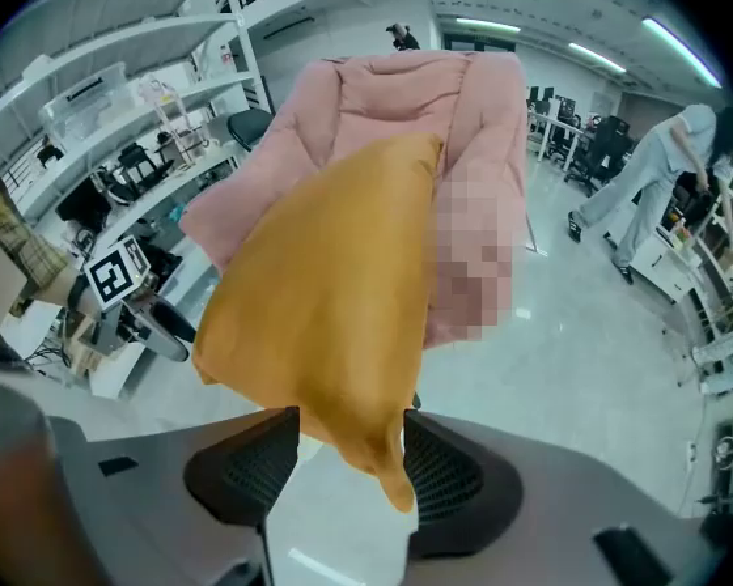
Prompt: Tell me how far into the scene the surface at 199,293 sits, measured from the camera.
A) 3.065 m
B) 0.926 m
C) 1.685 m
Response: B

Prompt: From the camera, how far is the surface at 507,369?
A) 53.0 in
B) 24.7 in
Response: B

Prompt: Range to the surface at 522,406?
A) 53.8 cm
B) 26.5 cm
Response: A

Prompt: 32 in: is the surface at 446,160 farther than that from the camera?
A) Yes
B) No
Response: B

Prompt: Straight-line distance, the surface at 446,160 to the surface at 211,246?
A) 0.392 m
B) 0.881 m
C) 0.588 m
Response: C

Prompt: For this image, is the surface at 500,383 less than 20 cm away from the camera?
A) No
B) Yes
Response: A

